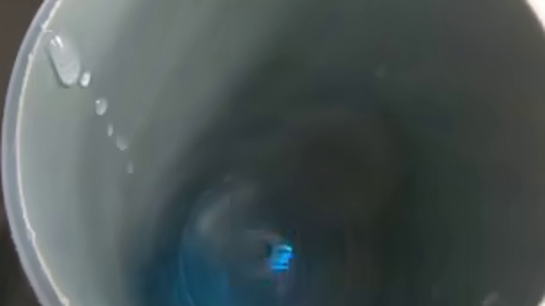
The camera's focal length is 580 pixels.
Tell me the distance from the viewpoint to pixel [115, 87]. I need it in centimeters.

9.3 centimetres

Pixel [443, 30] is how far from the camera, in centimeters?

9.0 centimetres

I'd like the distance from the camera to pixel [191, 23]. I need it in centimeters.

9.7 centimetres

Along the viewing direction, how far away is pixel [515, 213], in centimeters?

8.4 centimetres

